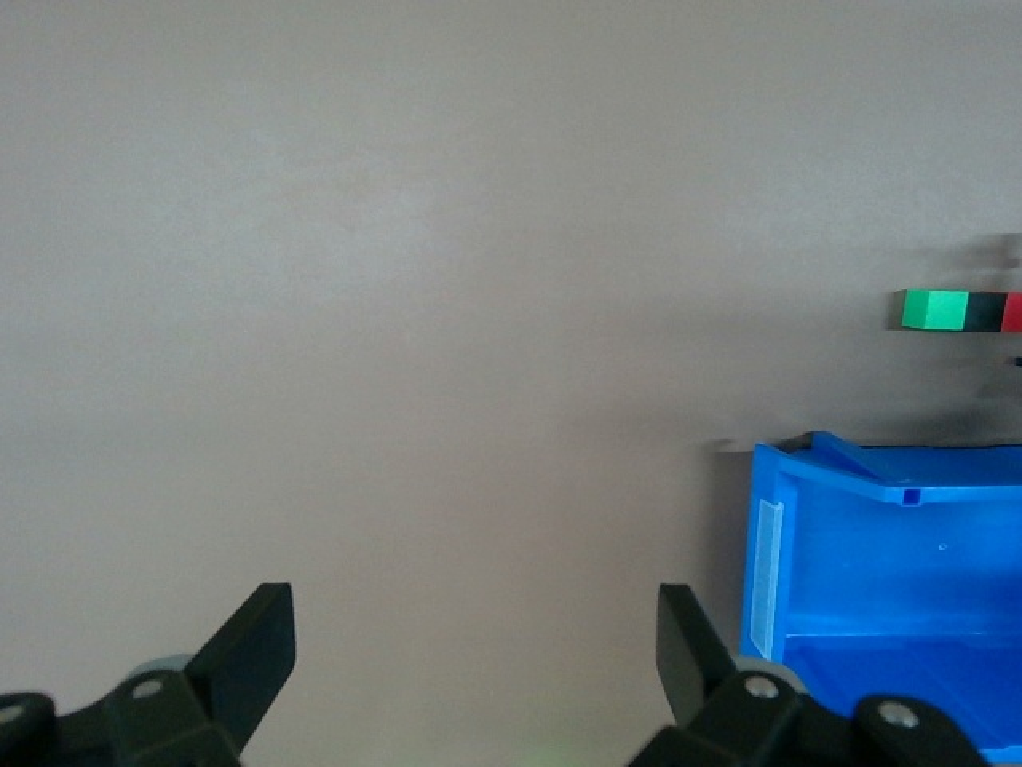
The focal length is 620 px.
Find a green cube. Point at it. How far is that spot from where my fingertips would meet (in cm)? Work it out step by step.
Where the fingertips would meet: pixel (476, 624), depth ≈ 16.4 cm
Green cube: pixel (931, 310), depth ≈ 55.1 cm
Forward = object depth - fingertip depth = 55.1 - 16.4 = 38.7 cm
Right of the fingertips ≈ 38.4 cm
Down from the fingertips ≈ -13.4 cm
Distance = sqrt(forward^2 + right^2 + down^2) = sqrt(38.7^2 + 38.4^2 + (-13.4)^2) = 56.1 cm
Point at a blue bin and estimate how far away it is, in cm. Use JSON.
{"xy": [885, 563], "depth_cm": 62.5}
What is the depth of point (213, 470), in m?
0.629
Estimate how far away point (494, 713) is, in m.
0.671
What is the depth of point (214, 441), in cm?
62.3
